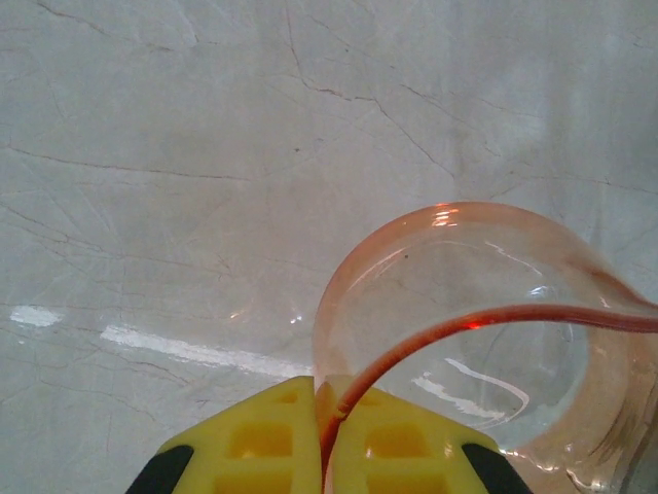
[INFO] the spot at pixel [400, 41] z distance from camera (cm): 18.9
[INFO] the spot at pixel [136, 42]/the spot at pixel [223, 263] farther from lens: spot at pixel [223, 263]
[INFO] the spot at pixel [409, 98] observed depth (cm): 19.7
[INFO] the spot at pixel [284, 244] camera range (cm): 19.2
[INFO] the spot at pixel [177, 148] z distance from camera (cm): 16.8
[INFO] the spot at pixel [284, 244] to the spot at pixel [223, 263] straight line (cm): 2.9
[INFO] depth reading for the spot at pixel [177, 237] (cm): 17.6
